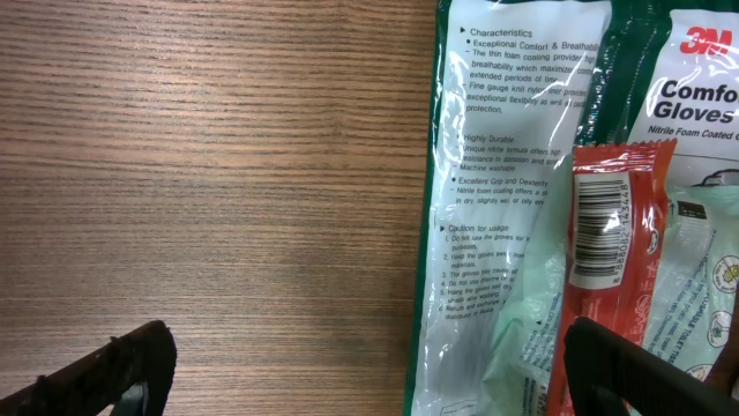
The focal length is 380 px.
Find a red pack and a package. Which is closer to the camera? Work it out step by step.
Red pack: pixel (619, 172), depth ≈ 9.9 cm
Package: pixel (514, 64), depth ≈ 12.4 cm
Compare the depths: 9.9 < 12.4
Closer: red pack
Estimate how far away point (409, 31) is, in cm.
13.3
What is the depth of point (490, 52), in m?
0.124
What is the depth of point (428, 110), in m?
0.141
